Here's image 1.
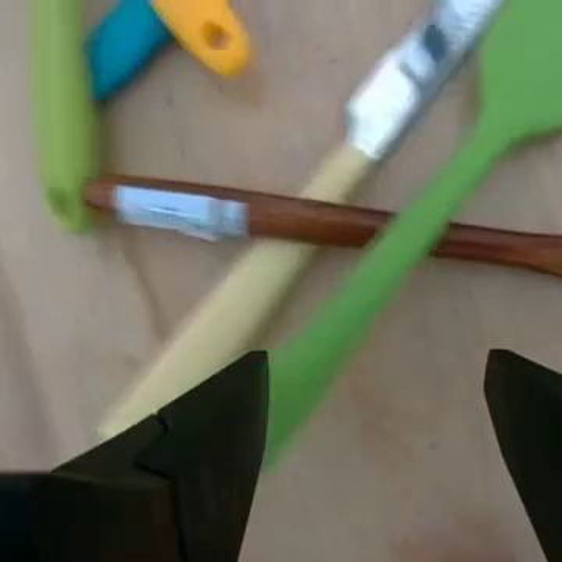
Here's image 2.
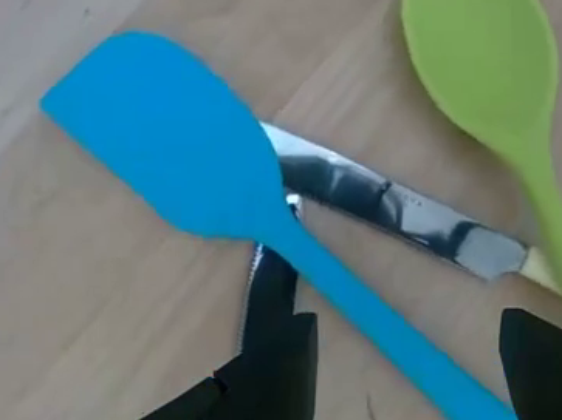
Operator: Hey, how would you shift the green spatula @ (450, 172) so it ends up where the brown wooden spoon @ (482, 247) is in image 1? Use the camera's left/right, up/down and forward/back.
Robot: 0.01 metres to the right / 0.02 metres down / 0.00 metres forward
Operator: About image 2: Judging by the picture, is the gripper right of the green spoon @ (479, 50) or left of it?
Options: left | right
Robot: left
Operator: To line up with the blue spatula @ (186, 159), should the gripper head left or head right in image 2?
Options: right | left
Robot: left
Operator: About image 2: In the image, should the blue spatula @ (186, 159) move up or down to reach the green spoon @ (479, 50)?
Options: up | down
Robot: up
